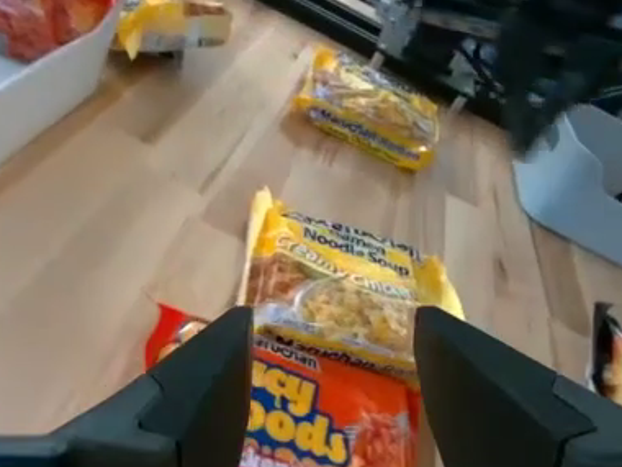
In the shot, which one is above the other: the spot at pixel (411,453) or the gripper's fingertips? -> In the shot, the gripper's fingertips are above the spot at pixel (411,453).
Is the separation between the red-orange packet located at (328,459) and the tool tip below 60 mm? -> nope
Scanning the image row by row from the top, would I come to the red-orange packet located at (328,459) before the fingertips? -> Nope.
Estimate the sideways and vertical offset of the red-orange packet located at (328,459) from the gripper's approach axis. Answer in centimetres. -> To line the gripper up with the red-orange packet located at (328,459) in its own frame, it should move 0.4 cm right and 9.8 cm down.
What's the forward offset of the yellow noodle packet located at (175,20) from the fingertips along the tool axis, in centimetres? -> Roughly 31.8 cm.
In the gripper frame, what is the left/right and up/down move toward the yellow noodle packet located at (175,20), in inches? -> It's 3.8 in left and 2.9 in up in the gripper's frame.
